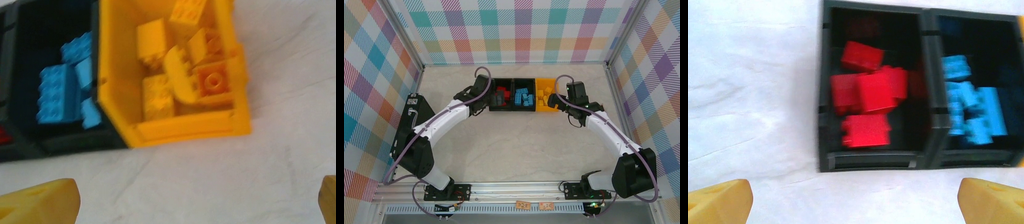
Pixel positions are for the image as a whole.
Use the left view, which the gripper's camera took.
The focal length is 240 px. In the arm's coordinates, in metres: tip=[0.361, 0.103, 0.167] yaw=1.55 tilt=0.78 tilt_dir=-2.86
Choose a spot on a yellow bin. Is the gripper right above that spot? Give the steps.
Yellow bin: pixel (120, 42)
Where the gripper would land: (243, 176)
Error right in the image ≈ -0.105 m
Error up in the image ≈ 0.128 m
Image right, in the arm's axes = (cos(yaw), sin(yaw)) = (cos(1.55), sin(1.55)) = (0.021, 1.000)
Image up, in the arm's axes = (-sin(yaw), cos(yaw)) = (-1.000, 0.021)
Move = error right · image right + error up · image up = -0.105 · (0.021, 1.000) + 0.128 · (-1.000, 0.021) = (-0.130, -0.102) m
Target = tip + move = (0.361, 0.103) + (-0.130, -0.102) = (0.231, 0.001) m
Distance to move = √((-0.130)² + (-0.102)²) = 0.165 m
Lined up (within 0.02 m)? 0.165 ≥ 0.02, so no
